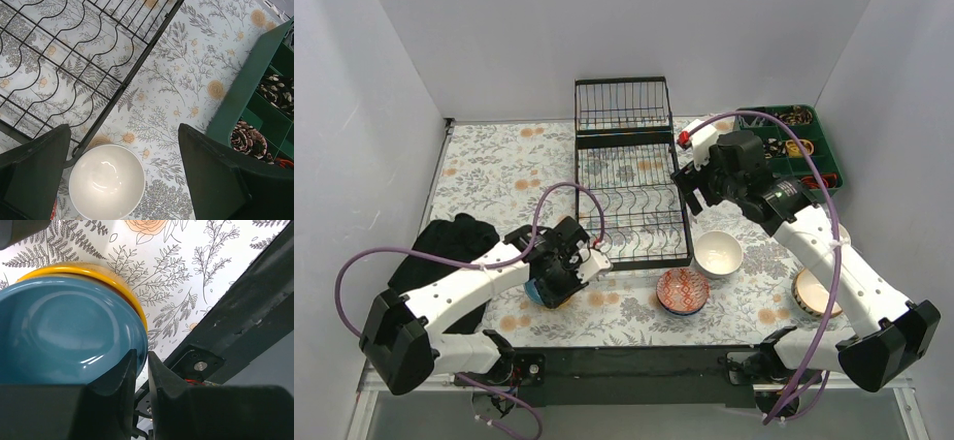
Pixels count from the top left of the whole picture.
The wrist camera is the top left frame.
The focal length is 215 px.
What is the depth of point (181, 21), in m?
0.440
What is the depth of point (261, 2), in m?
0.492
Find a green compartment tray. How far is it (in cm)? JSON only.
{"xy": [256, 98], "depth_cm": 40.6}
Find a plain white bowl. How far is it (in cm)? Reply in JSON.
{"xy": [107, 182], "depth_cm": 38.6}
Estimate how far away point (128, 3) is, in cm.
41.5
